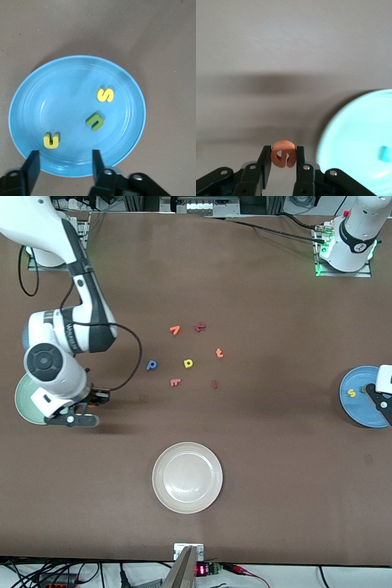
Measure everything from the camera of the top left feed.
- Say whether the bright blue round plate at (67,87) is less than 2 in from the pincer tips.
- no
